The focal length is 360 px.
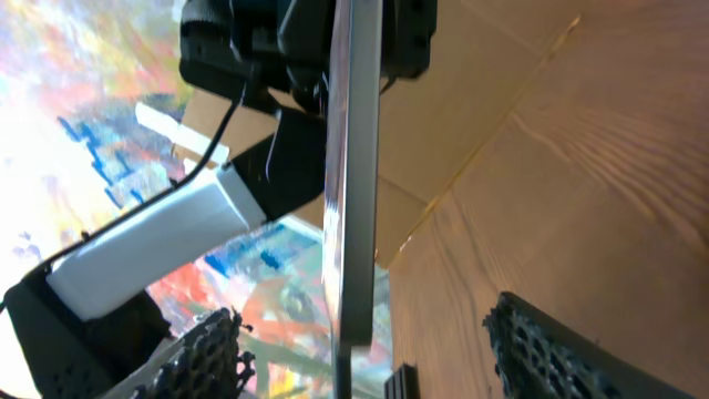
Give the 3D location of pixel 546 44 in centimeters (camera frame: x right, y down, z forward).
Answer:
(37.5, -29.3, 68.3)

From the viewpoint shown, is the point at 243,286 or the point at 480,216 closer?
the point at 480,216

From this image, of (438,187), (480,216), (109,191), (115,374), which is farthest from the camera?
(109,191)

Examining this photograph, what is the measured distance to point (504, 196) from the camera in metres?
0.593

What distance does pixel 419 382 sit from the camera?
1.812 ft

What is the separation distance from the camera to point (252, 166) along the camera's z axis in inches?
10.14

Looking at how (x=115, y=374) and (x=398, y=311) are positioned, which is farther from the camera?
(x=398, y=311)

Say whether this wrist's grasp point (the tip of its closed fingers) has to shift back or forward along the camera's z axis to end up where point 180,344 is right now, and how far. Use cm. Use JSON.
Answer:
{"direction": "back", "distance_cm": 2.2}

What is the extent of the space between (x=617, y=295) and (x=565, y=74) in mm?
420

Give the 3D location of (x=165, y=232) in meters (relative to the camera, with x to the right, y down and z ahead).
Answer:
(-0.142, 0.026, 0.273)

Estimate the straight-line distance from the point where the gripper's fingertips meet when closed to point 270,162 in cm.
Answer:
17.9

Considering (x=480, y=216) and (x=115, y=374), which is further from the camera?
(x=480, y=216)

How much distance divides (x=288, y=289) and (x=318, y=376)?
34.6 cm

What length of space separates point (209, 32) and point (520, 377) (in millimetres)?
258

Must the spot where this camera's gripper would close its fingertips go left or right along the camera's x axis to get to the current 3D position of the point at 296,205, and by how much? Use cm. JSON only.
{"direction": "left", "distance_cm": 4.1}

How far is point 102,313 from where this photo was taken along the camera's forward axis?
0.288m

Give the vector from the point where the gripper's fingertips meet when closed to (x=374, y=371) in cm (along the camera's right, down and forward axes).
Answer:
(7.2, 49.1, 98.6)

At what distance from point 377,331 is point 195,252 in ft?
2.774

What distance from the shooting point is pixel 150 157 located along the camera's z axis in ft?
2.908

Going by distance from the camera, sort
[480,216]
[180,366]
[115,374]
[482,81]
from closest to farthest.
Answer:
[180,366] → [115,374] → [480,216] → [482,81]

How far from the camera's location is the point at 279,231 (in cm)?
93.5

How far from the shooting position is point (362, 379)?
1101 mm

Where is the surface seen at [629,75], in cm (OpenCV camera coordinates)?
(36.1, -15.8, 46.1)

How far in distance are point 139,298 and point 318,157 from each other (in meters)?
0.225

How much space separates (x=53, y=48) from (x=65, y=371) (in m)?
0.838

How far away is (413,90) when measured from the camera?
74.5cm

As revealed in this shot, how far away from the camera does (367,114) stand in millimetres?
82
